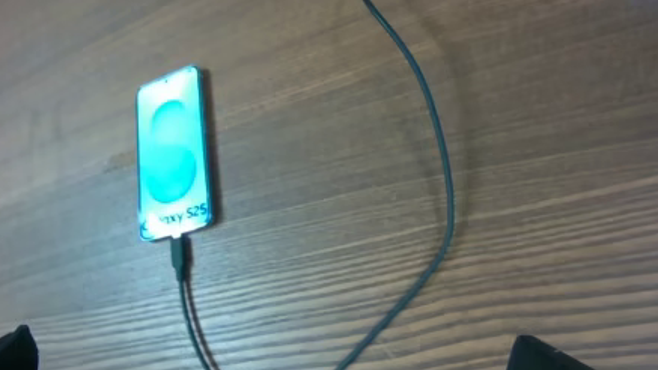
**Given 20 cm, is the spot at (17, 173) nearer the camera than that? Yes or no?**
no

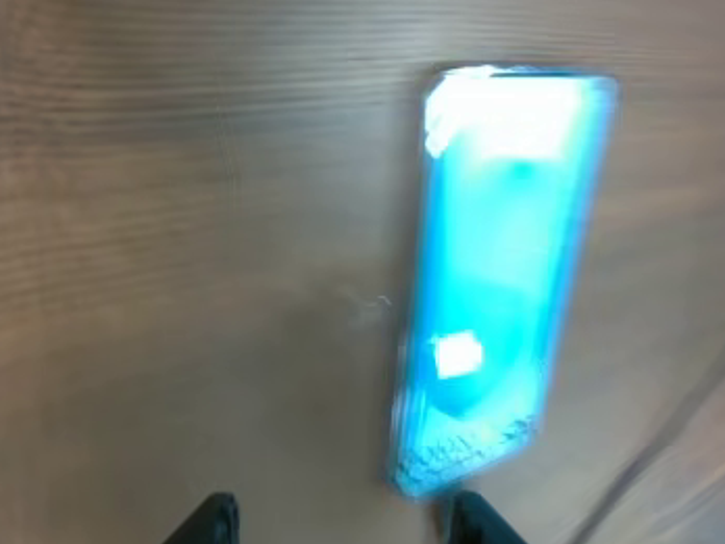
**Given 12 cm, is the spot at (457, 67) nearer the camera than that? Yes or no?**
no

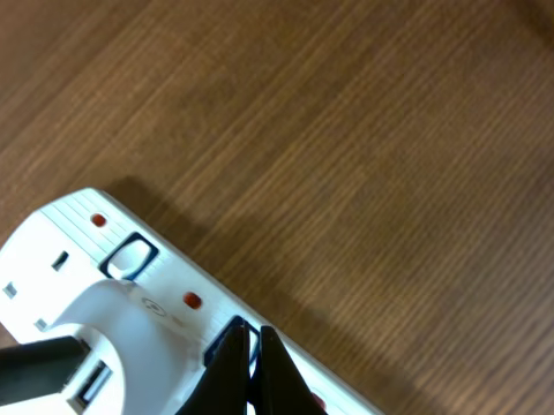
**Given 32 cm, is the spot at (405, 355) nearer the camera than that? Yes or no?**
yes

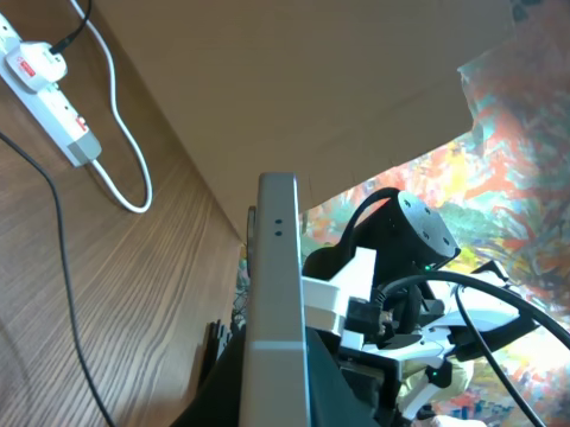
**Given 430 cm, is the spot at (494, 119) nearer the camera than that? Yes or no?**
yes

